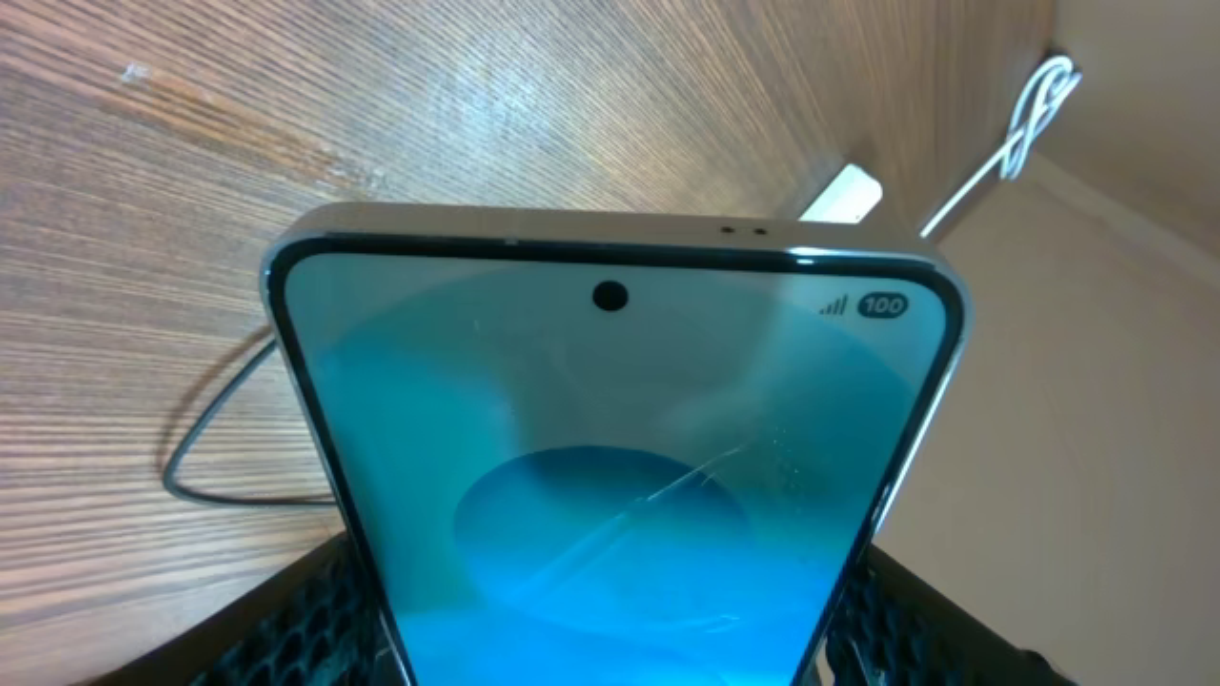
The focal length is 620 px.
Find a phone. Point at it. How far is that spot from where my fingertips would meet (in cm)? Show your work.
Where the fingertips would meet: pixel (604, 564), depth: about 9.5 cm
Phone: pixel (620, 393), depth: about 7.0 cm
Forward = object depth - fingertip depth = 7.0 - 9.5 = -2.5 cm
Right of the fingertips: about 0.2 cm
Down from the fingertips: about -2.8 cm
Distance = sqrt(forward^2 + right^2 + down^2) = sqrt((-2.5)^2 + 0.2^2 + (-2.8)^2) = 3.8 cm
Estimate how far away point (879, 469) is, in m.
0.07
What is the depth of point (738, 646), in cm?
9.3
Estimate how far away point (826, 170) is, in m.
0.47
